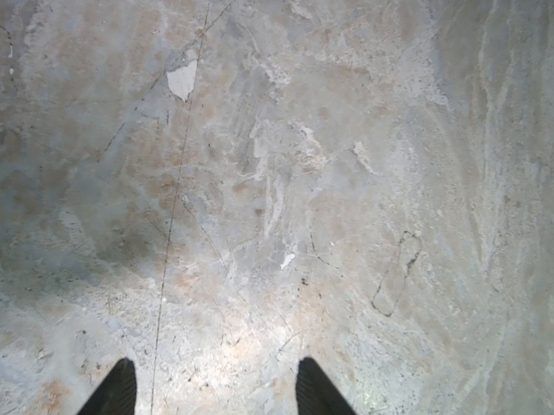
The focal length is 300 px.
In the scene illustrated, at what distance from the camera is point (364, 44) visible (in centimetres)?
20.6

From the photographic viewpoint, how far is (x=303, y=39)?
0.606ft

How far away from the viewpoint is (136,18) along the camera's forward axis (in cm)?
13.9

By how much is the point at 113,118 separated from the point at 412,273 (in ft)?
0.691

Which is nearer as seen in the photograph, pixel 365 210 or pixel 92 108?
pixel 92 108

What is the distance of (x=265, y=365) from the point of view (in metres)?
0.178

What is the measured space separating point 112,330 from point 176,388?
46mm

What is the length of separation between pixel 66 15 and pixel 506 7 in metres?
0.311

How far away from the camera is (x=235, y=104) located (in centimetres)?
16.6

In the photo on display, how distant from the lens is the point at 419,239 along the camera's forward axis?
0.230 m

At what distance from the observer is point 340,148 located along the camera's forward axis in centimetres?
19.9

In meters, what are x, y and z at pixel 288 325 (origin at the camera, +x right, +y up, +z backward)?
(0.005, -0.065, -0.184)

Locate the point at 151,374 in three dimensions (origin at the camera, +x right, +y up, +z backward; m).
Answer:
(-0.066, -0.082, -0.148)

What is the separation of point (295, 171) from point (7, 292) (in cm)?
16.0

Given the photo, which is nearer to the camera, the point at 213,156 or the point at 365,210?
the point at 213,156

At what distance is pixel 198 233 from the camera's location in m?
0.157

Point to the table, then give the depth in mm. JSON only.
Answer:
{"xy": [255, 159], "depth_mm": 172}

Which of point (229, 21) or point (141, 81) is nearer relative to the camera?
point (141, 81)
